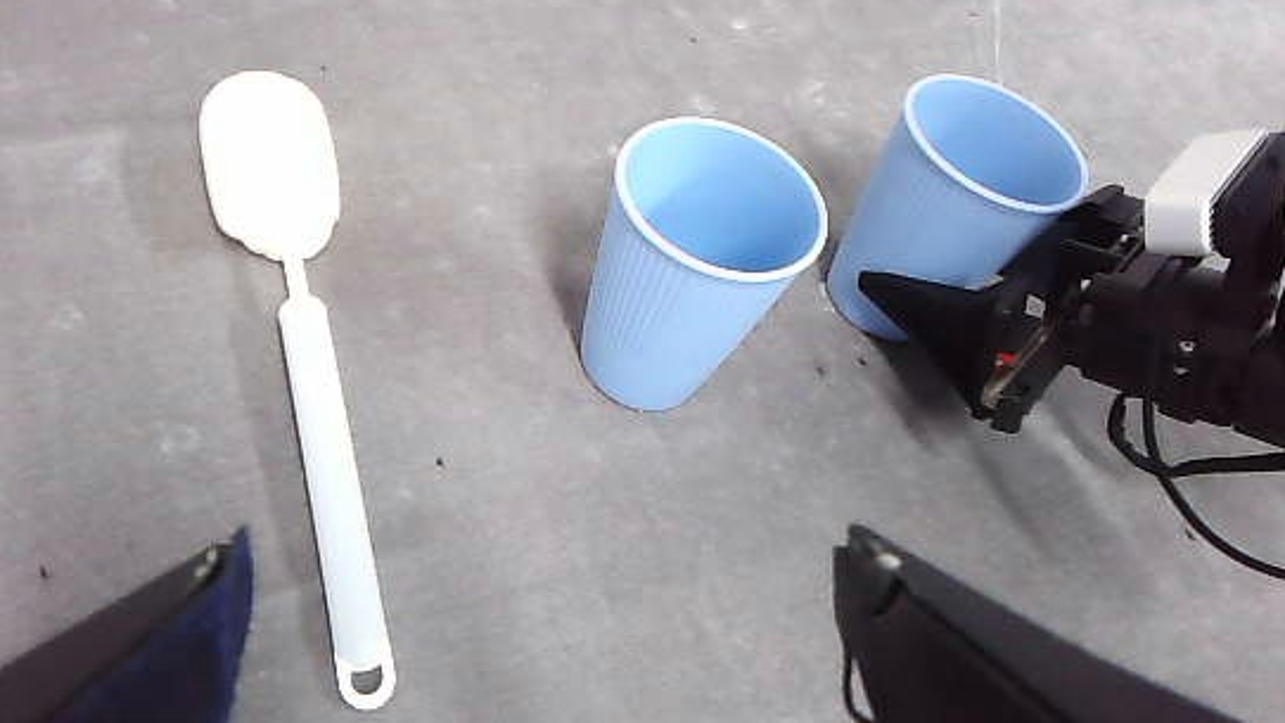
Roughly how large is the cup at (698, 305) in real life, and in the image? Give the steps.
Real size ≈ 11.7 cm
Opposite edges: (679, 403), (735, 126)
Apparent size = √((735 - 679)² + (403 - 126)²) = 283 px
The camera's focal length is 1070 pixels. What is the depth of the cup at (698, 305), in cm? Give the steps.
Depth = focal length × real size / apparent size = 1070 × 11.7 / 283 = 44.2 cm
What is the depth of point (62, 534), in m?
0.376
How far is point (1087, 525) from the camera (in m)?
0.484
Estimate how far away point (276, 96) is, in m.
0.455
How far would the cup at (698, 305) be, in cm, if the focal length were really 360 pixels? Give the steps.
Depth = focal length × real size / apparent size = 360 × 11.7 / 283 = 14.9 cm
